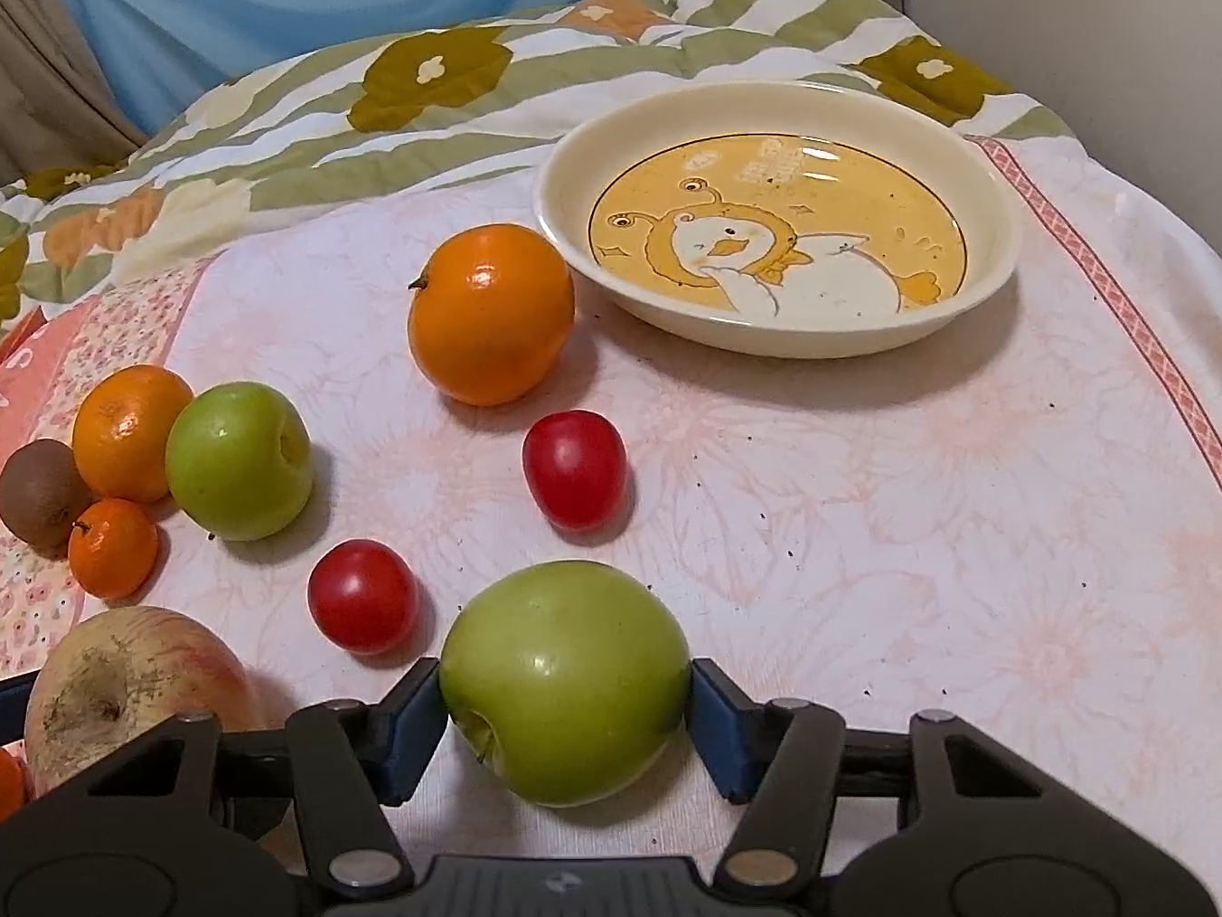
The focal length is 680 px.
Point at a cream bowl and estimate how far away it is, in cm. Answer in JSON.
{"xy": [777, 337], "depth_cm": 19.1}
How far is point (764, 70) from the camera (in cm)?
65.8
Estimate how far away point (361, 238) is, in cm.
31.9
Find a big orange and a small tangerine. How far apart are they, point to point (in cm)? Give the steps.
Big orange: at (492, 315), depth ≈ 19.9 cm
Small tangerine: at (112, 550), depth ≈ 20.9 cm
Gap across the image ≈ 16.1 cm
Depth gap = 20.9 − 19.9 = 1.0 cm
Straight-line distance = √(gap across the image² + depth gap²) = √(16.1² + 1.0²) = 16.1 cm
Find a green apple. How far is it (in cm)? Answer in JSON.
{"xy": [565, 680], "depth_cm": 11.7}
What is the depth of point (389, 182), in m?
0.704
